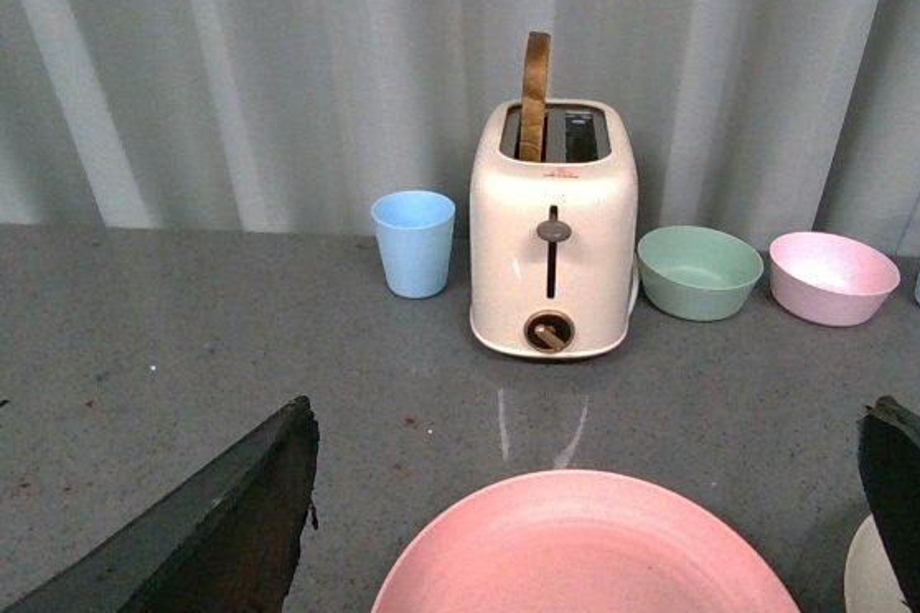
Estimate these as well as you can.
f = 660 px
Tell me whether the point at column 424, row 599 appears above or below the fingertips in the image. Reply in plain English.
In the image, the point at column 424, row 599 is below the fingertips.
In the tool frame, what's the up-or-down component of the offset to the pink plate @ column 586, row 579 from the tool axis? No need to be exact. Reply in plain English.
The pink plate @ column 586, row 579 is 0.28 m down.
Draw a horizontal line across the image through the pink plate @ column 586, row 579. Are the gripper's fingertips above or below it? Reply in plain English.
The gripper's fingertips appear above the pink plate @ column 586, row 579 in the image.
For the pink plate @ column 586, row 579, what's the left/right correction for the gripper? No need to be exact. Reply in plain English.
From here, 0.03 m right.
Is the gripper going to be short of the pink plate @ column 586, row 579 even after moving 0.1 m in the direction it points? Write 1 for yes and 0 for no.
1
